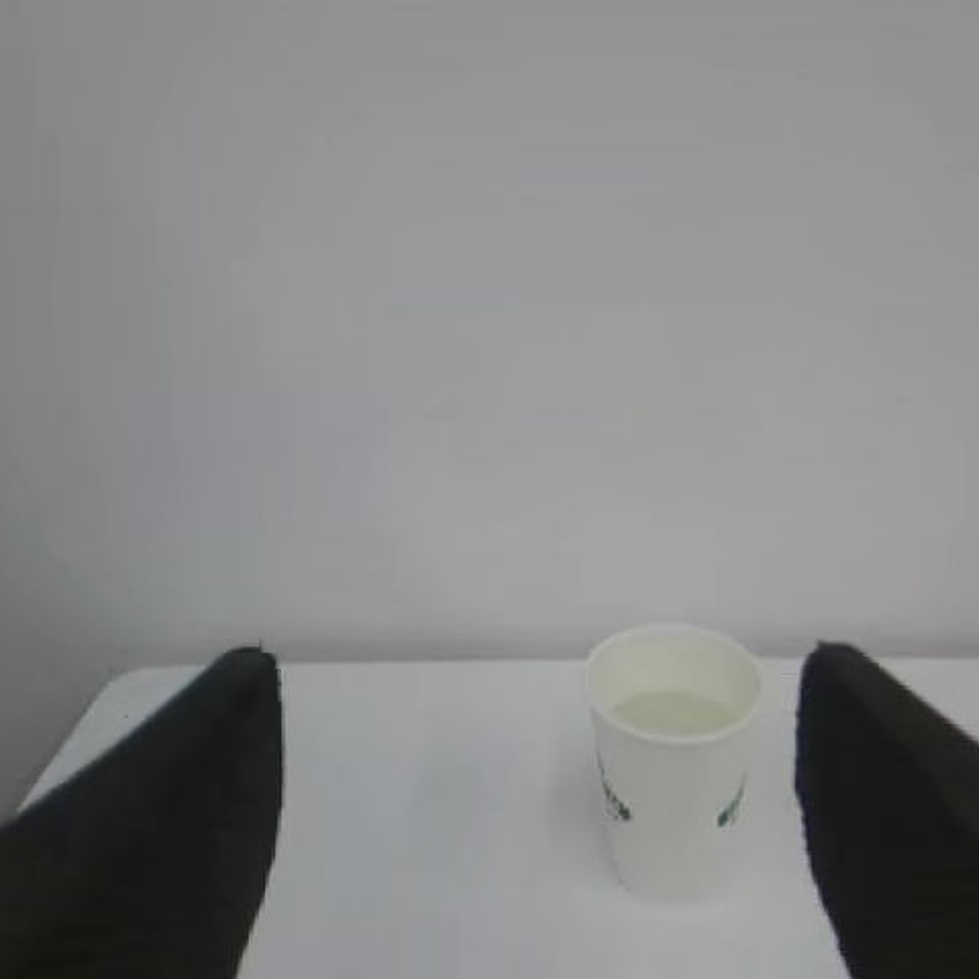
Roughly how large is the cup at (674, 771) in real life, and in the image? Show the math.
True span ≈ 13.1 cm
Endpoints: (674, 625), (674, 902)
Span in the image = 902 − 625 = 277 px
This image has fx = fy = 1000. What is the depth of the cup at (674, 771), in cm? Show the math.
Depth = focal length × true span / span in the image = 1000 × 13.1 / 277 = 47.3 cm
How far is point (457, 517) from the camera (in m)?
0.659
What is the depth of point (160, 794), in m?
0.086
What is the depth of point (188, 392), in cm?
62.1
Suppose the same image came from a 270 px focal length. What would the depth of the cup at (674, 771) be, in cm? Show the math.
Depth = focal length × true span / span in the image = 270 × 13.1 / 277 = 12.8 cm
